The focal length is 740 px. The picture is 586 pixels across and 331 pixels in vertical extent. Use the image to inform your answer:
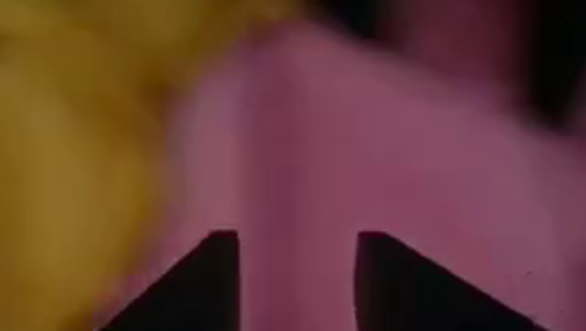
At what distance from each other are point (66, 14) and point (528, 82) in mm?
110

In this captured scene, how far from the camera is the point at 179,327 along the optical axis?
0.237 ft

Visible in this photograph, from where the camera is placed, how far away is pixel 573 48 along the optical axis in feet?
0.564

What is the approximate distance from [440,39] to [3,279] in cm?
11.5

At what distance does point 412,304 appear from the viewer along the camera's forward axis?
8.3 centimetres

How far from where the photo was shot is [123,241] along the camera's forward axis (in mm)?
161

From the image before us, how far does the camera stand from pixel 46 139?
0.158 metres

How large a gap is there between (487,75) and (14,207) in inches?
4.49

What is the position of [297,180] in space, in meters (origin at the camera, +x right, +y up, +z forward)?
(0.001, -0.003, 0.154)

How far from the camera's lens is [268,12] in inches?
6.73

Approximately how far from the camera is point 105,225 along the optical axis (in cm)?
15.9

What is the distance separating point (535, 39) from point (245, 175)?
3.04 inches

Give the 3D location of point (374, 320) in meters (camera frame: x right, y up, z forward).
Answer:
(0.010, -0.020, 0.095)

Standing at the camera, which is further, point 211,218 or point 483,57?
point 483,57

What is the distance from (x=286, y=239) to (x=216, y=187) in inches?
0.77

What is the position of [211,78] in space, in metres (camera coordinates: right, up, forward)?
(-0.019, 0.021, 0.172)

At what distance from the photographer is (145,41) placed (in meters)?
0.172

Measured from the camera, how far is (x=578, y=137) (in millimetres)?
186

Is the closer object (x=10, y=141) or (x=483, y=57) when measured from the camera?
(x=10, y=141)

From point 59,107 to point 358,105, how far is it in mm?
66
